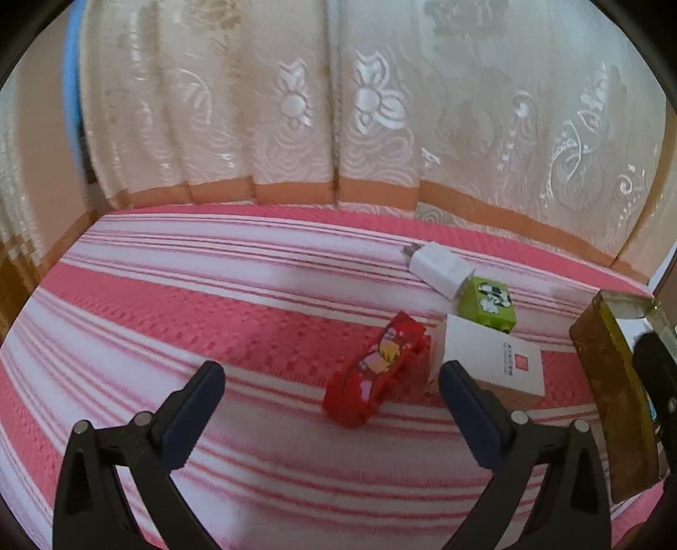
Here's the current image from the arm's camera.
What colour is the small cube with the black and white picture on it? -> The small cube is green.
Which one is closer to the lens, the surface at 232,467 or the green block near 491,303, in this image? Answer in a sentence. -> It looks like the surface at 232,467 is nearer.
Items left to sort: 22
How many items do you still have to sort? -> I still have 22 items to sort.
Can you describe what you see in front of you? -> Several small items, including a shiny red packet, a white box and a green cube, lie on striped fabric in front of a patterned curtain, with dark gripper fingers in the foreground.
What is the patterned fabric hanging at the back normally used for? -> Covering a window
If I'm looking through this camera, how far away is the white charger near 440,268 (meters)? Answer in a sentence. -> That's 0.189m.
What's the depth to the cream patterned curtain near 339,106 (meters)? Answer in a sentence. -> It's about 0.199m away.
